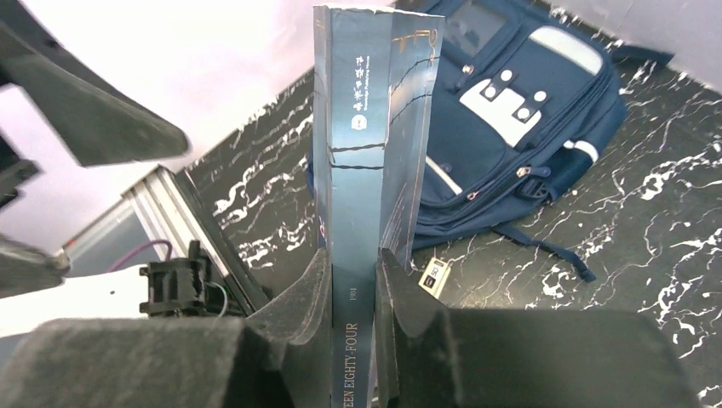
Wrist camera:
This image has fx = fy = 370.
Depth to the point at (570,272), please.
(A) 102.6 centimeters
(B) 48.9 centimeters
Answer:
(B) 48.9 centimeters
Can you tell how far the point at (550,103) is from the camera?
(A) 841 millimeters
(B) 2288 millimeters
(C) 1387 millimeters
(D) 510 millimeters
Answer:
(D) 510 millimeters
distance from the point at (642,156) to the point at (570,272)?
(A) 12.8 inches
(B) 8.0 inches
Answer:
(B) 8.0 inches
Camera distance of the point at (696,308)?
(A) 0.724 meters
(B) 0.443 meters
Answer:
(B) 0.443 meters
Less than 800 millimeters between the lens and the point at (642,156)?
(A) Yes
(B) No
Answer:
(A) Yes
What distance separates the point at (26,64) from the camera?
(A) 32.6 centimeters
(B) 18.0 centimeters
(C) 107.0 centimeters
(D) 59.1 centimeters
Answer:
(B) 18.0 centimeters
